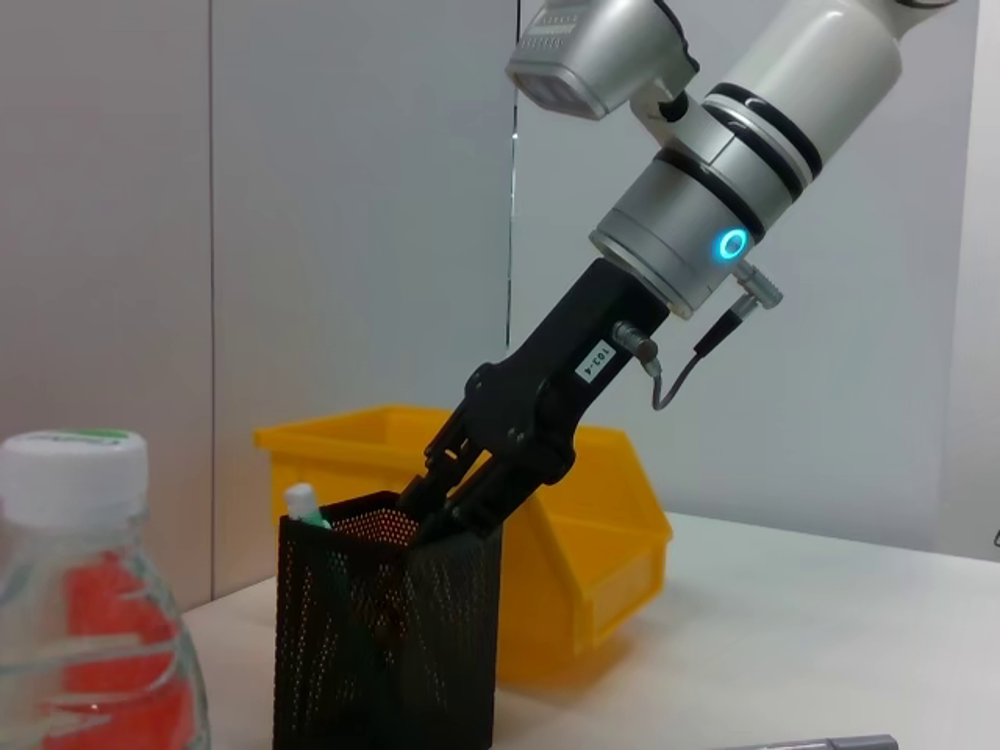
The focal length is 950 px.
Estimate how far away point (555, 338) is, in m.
0.40
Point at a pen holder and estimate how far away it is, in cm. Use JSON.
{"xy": [386, 624], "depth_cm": 37.8}
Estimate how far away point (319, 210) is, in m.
0.68
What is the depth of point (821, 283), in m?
0.81
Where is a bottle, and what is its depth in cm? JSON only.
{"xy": [99, 664], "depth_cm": 21.3}
